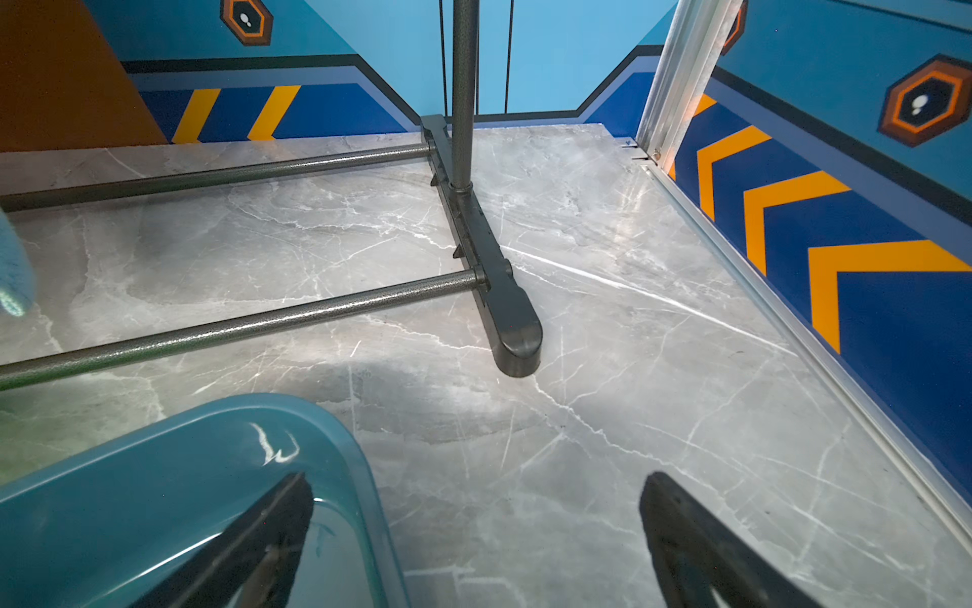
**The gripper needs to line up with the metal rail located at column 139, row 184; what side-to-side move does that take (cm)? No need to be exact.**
32 left

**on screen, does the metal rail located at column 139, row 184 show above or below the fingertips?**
above

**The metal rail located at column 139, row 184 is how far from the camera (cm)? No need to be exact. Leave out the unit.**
32

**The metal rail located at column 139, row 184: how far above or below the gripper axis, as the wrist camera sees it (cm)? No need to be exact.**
3 up

